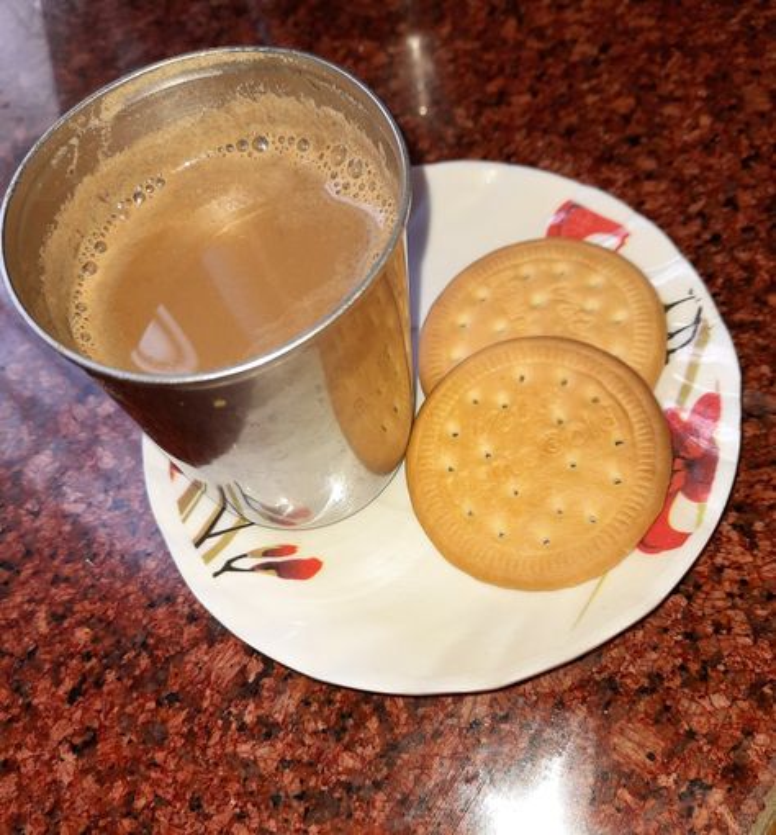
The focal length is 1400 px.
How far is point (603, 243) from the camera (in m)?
0.379
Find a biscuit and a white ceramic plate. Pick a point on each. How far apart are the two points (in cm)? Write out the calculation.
Biscuit: at (537, 462), depth ≈ 34.0 cm
White ceramic plate: at (385, 550), depth ≈ 34.6 cm
Difference in the image plane ≈ 4.3 cm
Depth difference = 34.6 - 34.0 = 0.6 cm
Distance = √(difference in the image plane² + depth difference²) = √(4.3² + 0.6²) = 4.3 cm
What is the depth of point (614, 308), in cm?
36.2
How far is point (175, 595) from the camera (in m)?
0.365
